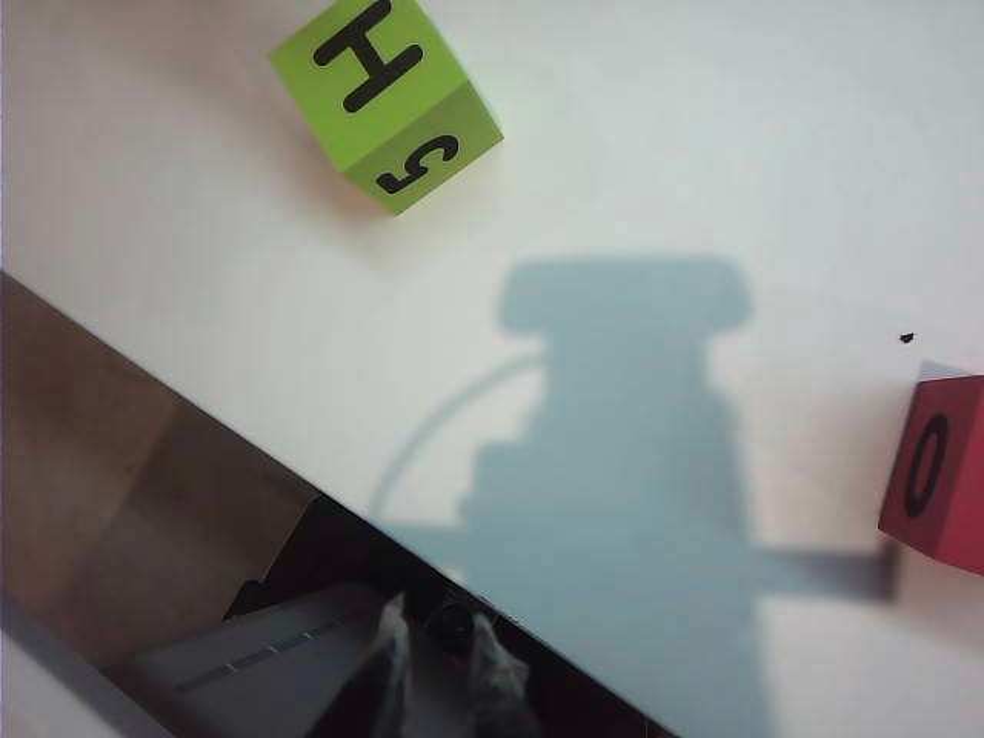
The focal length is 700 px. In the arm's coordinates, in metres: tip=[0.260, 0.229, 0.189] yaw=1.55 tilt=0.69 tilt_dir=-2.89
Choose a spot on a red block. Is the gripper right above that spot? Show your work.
Red block: pixel (934, 498)
Going straight down, the gripper lands at: (576, 522)
Gap right in the image ≈ 0.102 m
Gap up in the image ≈ 0.014 m
Image right, in the arm's axes = (cos(yaw), sin(yaw)) = (cos(1.55), sin(1.55)) = (0.021, 1.000)
Image up, in the arm's axes = (-sin(yaw), cos(yaw)) = (-1.000, 0.021)
Move = gap right · image right + gap up · image up = 0.102 · (0.021, 1.000) + 0.014 · (-1.000, 0.021) = (-0.012, 0.102) m
Goal = tip + move = (0.260, 0.229) + (-0.012, 0.102) = (0.248, 0.331) m
Length of the move = √((-0.012)² + 0.102²) = 0.103 m
Lined up (within 0.02 m)? 0.103 ≥ 0.02, so no
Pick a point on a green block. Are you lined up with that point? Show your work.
Green block: pixel (397, 116)
Going straight down, the gripper lands at: (576, 522)
Gap right in the image ≈ -0.051 m
Gap up in the image ≈ 0.129 m
Image right, in the arm's axes = (cos(yaw), sin(yaw)) = (cos(1.55), sin(1.55)) = (0.021, 1.000)
Image up, in the arm's axes = (-sin(yaw), cos(yaw)) = (-1.000, 0.021)
Move = gap right · image right + gap up · image up = -0.051 · (0.021, 1.000) + 0.129 · (-1.000, 0.021) = (-0.130, -0.048) m
Goal = tip + move = (0.260, 0.229) + (-0.130, -0.048) = (0.130, 0.181) m
Length of the move = √((-0.130)² + (-0.048)²) = 0.139 m
Lined up (within 0.02 m)? 0.139 ≥ 0.02, so no
